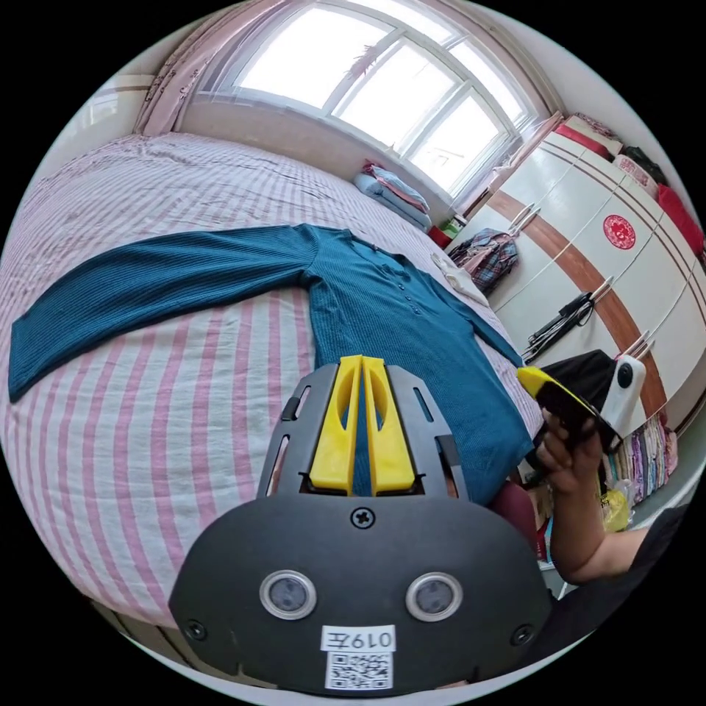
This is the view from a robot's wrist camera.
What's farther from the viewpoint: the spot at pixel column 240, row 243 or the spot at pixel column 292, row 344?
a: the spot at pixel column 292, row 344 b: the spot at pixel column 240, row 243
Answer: b: the spot at pixel column 240, row 243
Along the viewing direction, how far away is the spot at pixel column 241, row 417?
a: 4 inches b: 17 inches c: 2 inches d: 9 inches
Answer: d: 9 inches
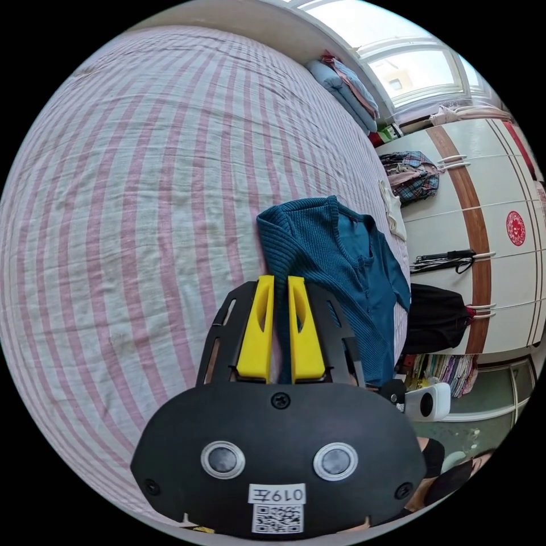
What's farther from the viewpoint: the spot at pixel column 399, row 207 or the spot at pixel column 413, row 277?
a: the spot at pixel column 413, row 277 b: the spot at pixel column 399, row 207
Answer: a: the spot at pixel column 413, row 277
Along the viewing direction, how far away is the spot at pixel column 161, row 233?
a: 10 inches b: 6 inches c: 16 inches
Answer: b: 6 inches
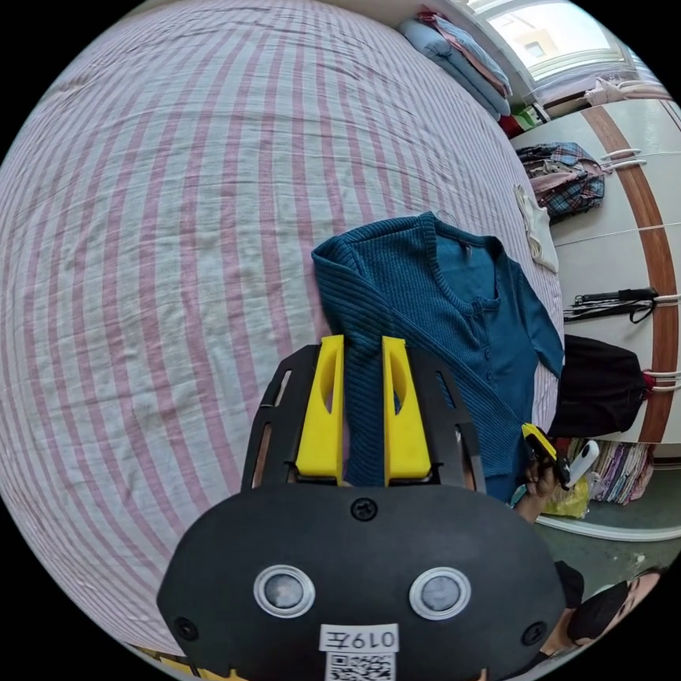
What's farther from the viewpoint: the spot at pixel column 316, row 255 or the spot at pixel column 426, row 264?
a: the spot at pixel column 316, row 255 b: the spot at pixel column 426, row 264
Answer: b: the spot at pixel column 426, row 264
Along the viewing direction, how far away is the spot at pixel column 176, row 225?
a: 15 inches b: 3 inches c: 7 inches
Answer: c: 7 inches
